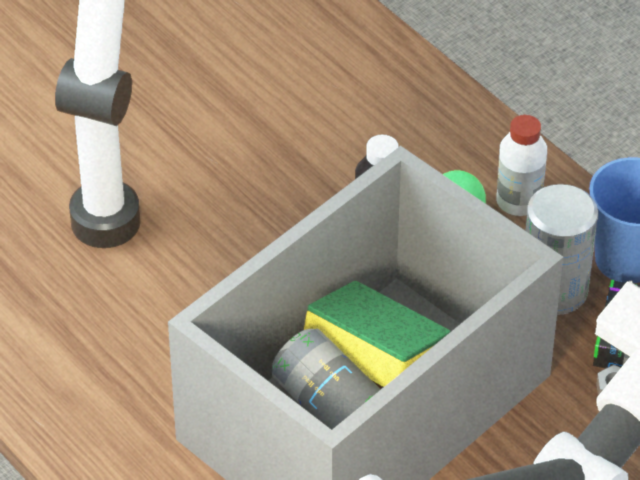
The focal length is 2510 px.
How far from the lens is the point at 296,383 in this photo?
225.0 cm

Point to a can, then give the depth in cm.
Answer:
[567,236], 234.5 cm

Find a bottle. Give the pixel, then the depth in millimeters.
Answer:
(521,165), 2468 millimeters

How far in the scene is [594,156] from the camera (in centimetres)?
372.1

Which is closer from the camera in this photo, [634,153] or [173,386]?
[173,386]

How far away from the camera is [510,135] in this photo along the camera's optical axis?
8.085ft

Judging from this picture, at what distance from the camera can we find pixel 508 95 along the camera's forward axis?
3.806 m

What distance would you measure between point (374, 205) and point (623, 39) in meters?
1.622

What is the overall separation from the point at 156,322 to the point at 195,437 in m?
0.169

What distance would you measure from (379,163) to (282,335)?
185 mm

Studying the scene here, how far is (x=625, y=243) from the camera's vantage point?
2407 mm

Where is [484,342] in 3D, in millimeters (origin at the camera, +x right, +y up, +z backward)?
(146, -91, -2230)

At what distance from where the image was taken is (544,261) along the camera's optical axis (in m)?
2.254

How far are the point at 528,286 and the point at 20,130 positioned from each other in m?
0.635

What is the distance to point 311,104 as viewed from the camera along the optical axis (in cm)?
262.7

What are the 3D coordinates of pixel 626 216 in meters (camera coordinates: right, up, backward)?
(0.303, 0.023, -2.484)

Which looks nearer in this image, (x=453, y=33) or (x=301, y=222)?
(x=301, y=222)

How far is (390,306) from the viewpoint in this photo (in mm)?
2321

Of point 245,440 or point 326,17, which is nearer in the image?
point 245,440
